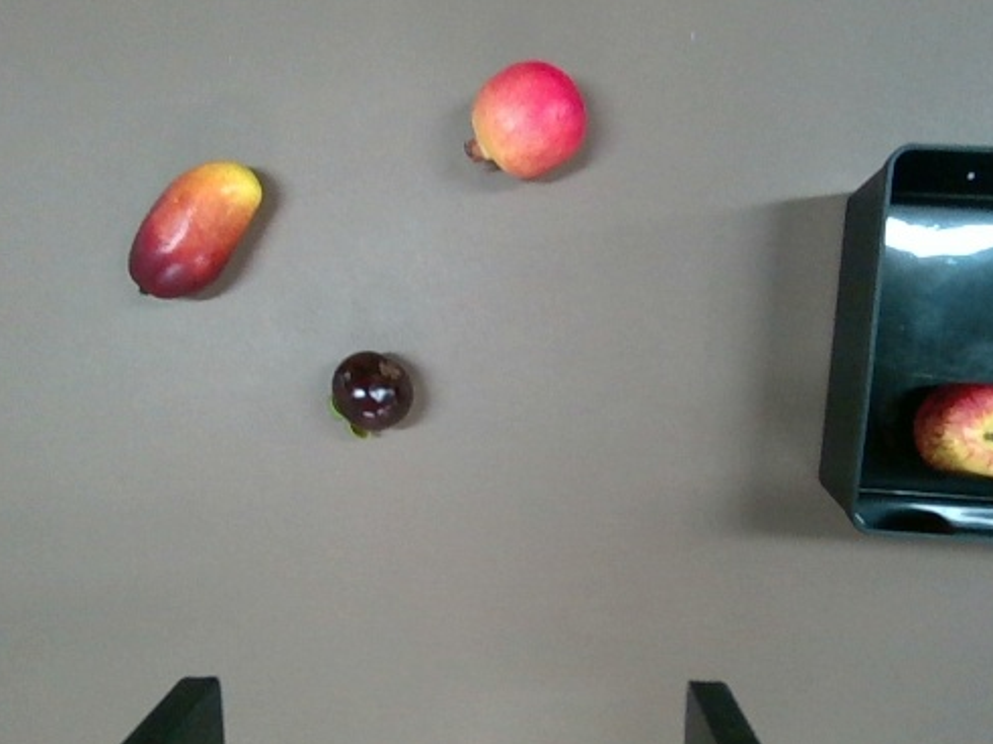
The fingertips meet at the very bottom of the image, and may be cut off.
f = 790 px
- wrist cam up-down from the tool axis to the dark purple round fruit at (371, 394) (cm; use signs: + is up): 4.8
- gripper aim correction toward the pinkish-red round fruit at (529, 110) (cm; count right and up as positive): [2.7, 23.8]
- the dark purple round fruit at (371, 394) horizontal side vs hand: left
